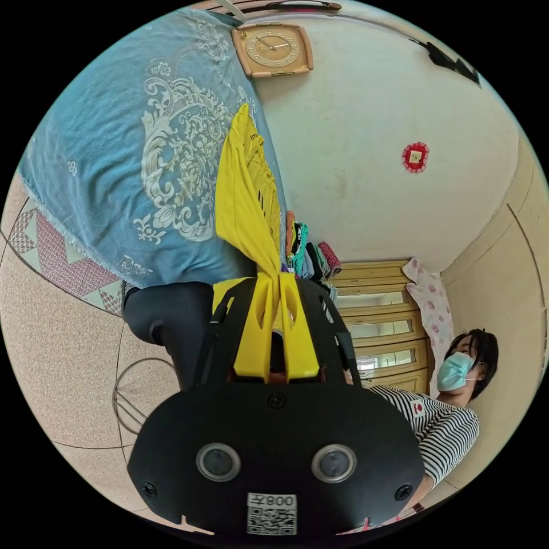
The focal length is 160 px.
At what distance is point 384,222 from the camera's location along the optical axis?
1435 mm

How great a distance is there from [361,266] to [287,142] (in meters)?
1.806

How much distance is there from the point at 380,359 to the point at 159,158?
233.4cm

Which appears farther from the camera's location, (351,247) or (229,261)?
(351,247)

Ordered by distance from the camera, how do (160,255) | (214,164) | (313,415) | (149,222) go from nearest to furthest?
1. (313,415)
2. (149,222)
3. (160,255)
4. (214,164)

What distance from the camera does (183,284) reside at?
1.066 feet

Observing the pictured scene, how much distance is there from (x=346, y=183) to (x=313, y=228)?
1.961 ft

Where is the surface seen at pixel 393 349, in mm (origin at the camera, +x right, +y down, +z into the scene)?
(1440, 860, 1556)

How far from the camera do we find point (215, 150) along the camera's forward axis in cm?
29.4

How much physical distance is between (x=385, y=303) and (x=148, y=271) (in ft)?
7.725

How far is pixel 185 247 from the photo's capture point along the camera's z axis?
25.2 cm

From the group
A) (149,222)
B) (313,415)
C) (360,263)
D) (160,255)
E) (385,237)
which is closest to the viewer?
(313,415)

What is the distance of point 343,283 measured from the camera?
2020mm

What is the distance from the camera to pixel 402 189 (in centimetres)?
103.4

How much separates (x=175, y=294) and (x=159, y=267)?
2.62 inches

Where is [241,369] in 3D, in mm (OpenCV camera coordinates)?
(-15, 38, 61)

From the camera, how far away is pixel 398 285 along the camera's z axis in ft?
5.923

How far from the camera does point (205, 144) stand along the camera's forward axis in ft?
0.827

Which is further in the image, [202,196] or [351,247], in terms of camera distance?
[351,247]

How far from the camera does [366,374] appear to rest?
1.515m

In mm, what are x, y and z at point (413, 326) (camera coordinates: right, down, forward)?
(1784, 621, 1583)

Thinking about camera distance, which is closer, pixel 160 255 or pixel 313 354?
pixel 313 354

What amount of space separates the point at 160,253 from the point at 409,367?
247.0 cm
